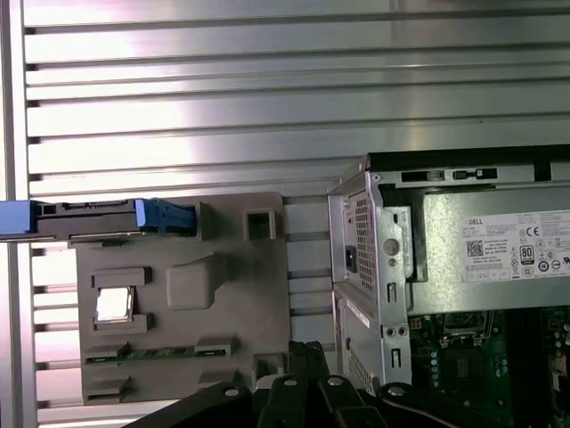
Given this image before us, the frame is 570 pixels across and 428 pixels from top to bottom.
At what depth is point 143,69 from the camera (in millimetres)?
378

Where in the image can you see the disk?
[90,221]

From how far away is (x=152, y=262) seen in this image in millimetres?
364

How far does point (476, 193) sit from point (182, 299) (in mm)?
201

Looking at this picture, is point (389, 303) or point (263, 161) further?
point (263, 161)

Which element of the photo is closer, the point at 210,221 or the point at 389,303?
the point at 389,303

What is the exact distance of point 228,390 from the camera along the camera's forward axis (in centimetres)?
10.8

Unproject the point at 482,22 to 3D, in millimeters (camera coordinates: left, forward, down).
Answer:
(-221, 390, -218)

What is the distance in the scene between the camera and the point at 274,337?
14.45 inches

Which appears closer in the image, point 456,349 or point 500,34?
point 456,349

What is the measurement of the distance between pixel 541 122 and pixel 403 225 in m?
0.303

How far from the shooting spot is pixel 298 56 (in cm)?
38.3

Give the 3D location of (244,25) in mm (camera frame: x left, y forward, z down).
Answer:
(45, 382, -210)

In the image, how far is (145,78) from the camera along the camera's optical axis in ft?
1.240

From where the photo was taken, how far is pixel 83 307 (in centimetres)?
36.1

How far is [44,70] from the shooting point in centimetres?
37.6

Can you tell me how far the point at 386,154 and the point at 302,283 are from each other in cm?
20.2

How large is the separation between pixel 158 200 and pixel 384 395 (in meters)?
0.193
